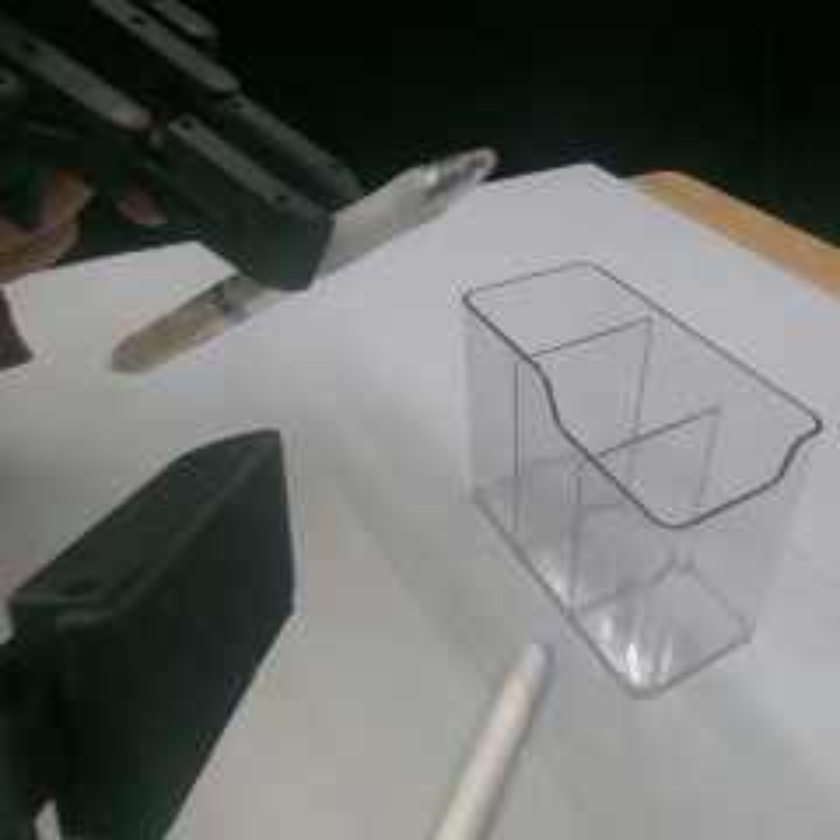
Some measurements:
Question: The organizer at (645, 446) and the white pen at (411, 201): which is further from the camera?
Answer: The organizer.

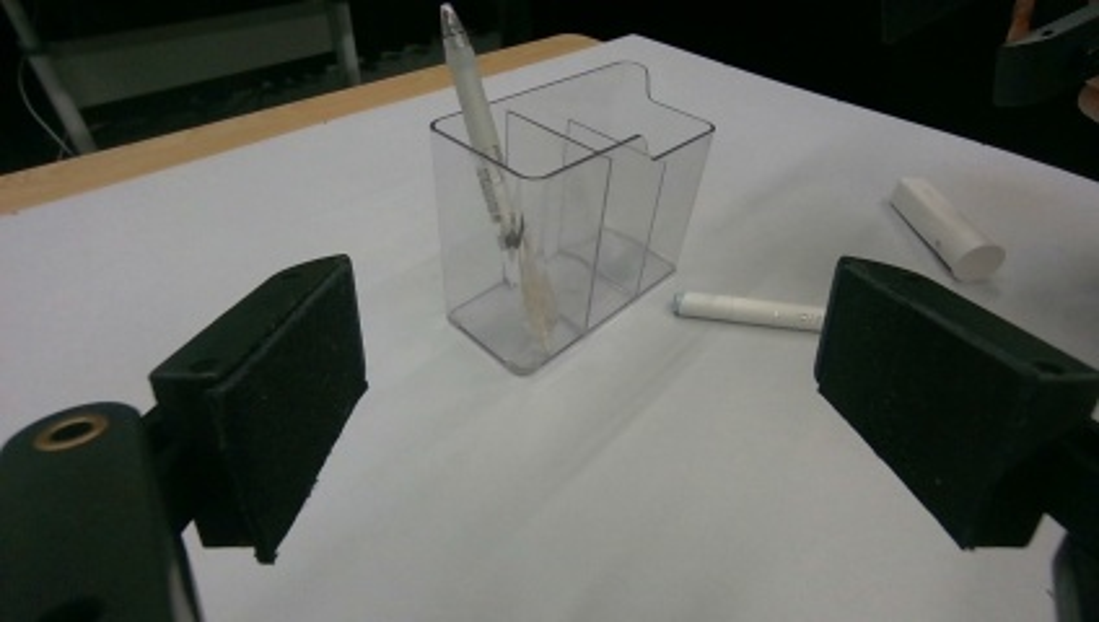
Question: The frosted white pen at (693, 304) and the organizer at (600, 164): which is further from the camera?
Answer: The frosted white pen.

